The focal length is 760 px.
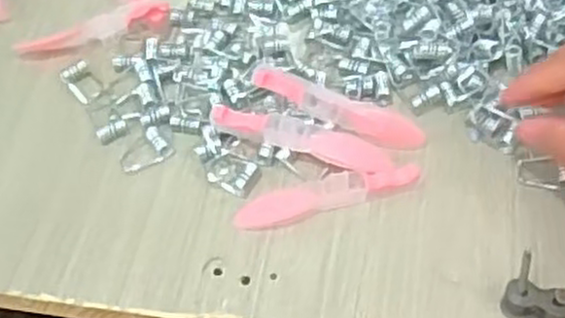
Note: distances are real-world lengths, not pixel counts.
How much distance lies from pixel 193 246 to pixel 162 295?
2.4cm

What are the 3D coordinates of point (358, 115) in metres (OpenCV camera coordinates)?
(0.033, -0.019, 0.326)

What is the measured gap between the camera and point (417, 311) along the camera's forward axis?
0.943 ft

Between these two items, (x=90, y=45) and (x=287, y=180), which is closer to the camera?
(x=287, y=180)

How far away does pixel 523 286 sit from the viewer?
27.6 centimetres

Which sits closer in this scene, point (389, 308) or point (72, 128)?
point (389, 308)

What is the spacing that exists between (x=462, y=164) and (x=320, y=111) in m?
0.07

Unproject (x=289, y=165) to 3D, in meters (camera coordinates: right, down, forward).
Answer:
(0.003, 0.003, 0.325)

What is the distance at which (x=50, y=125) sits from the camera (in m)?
0.35

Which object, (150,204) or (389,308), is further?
(150,204)

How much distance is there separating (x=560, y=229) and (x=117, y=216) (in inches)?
7.15

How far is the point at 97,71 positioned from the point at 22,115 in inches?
1.61

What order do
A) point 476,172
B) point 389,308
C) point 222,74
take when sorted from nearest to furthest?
point 389,308 → point 476,172 → point 222,74

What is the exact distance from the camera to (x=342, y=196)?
312mm

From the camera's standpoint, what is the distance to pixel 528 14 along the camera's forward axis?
0.35m

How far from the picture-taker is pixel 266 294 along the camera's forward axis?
295 millimetres

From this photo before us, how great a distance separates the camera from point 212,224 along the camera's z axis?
0.32 meters

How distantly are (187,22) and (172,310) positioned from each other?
0.15m

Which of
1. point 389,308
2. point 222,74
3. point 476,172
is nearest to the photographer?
point 389,308

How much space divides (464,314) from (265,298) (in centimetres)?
7.5

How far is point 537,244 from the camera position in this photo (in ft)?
0.98

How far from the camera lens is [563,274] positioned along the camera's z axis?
292 millimetres

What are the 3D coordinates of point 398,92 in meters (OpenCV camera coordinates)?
(0.052, -0.030, 0.345)
